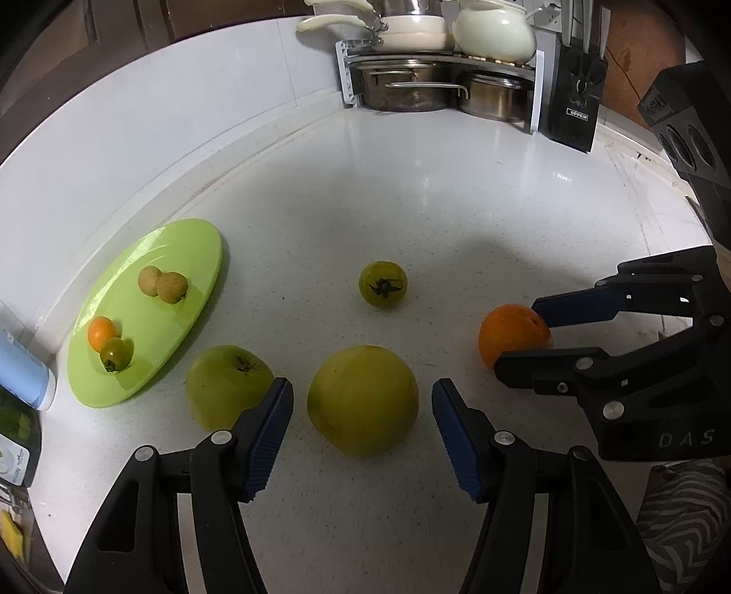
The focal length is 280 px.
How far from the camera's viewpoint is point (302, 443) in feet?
0.440

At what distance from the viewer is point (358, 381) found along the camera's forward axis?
10.8 centimetres

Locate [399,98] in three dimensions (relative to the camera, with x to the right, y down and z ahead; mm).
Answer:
(68, -390, 451)

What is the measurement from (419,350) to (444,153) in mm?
288

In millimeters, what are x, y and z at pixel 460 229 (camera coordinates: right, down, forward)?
(81, -58, 226)

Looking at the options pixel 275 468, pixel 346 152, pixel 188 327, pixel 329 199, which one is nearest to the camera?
pixel 275 468

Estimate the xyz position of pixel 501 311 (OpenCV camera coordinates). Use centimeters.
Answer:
(7.1, 0.7, 13.6)

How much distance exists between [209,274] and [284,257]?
0.065m

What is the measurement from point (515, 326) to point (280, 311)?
0.492ft

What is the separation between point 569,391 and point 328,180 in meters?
0.306

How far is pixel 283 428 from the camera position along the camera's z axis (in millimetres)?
97

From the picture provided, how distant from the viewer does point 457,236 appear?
0.727 ft

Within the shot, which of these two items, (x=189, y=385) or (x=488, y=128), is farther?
(x=488, y=128)

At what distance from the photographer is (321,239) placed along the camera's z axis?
23.8cm

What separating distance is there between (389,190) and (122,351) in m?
0.293

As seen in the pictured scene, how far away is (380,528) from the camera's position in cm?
10.2

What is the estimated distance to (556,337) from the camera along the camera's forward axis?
0.153 m

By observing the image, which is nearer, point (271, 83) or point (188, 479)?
point (188, 479)

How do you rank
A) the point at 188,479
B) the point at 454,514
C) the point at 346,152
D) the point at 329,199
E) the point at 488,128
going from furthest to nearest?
1. the point at 488,128
2. the point at 346,152
3. the point at 329,199
4. the point at 454,514
5. the point at 188,479

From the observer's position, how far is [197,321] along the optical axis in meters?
0.197

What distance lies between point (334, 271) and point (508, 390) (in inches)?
5.71

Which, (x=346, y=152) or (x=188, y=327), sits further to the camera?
(x=346, y=152)

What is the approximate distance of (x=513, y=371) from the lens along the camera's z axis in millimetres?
113
